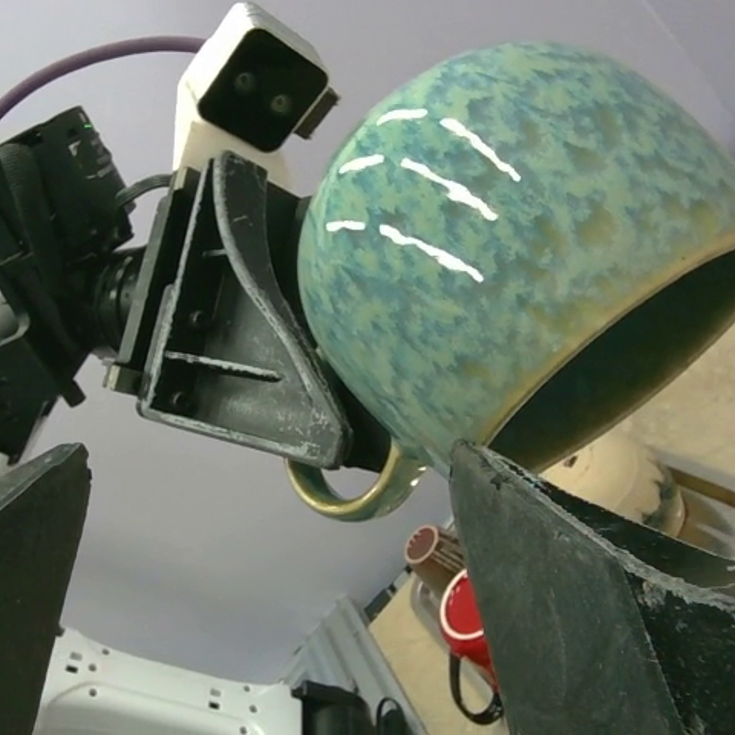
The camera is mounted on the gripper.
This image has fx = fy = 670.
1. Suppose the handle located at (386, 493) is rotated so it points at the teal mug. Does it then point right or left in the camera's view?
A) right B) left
A)
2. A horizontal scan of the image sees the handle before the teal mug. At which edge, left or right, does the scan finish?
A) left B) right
B)
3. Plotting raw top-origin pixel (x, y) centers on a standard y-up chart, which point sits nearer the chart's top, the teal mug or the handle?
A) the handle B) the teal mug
A)
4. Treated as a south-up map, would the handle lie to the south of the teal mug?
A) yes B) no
B)
